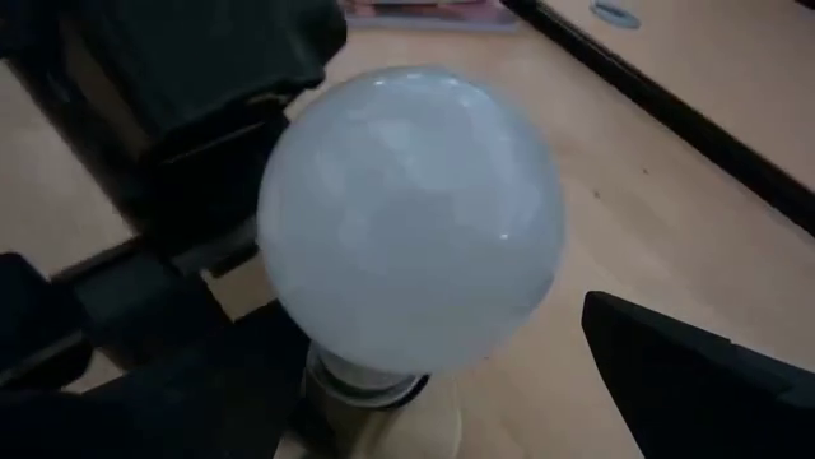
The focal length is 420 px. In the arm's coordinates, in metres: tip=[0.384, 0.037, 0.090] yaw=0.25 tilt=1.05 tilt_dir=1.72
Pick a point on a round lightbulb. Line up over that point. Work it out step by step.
Round lightbulb: pixel (410, 217)
Where the gripper would land: (450, 301)
Error right in the image ≈ -0.018 m
Error up in the image ≈ -0.010 m (measured parallel to the ground, though from here the point appears above the landing spot)
Image right, in the arm's axes = (cos(yaw), sin(yaw)) = (cos(0.25), sin(0.25)) = (0.969, 0.247)
Image up, in the arm's axes = (-sin(yaw), cos(yaw)) = (-0.247, 0.969)
Move = error right × image right + error up × image up = -0.018 × (0.969, 0.247) + (-0.010) × (-0.247, 0.969) = (-0.015, -0.014) m
Target = tip + move = (0.384, 0.037) + (-0.015, -0.014) = (0.369, 0.023) m
Distance to move = √((-0.015)² + (-0.014)²) = 0.021 m
Already lined up (within 0.02 m)? 0.021 ≥ 0.02, so no
